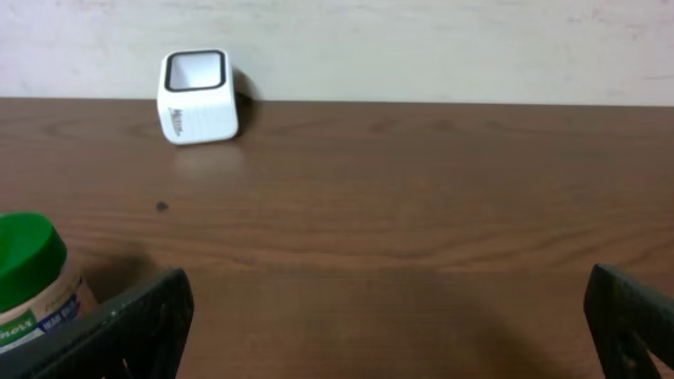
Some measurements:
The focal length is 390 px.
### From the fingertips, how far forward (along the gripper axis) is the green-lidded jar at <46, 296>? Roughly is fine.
9 centimeters

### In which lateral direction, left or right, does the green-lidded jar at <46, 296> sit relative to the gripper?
Left

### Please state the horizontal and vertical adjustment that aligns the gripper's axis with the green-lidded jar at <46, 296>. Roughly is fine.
Left 18 centimeters / down 8 centimeters

